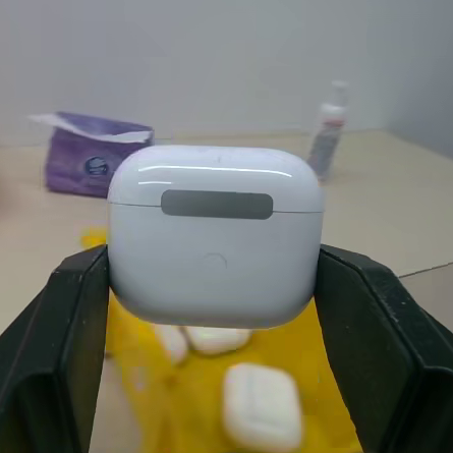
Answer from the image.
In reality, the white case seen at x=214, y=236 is 5 cm wide.
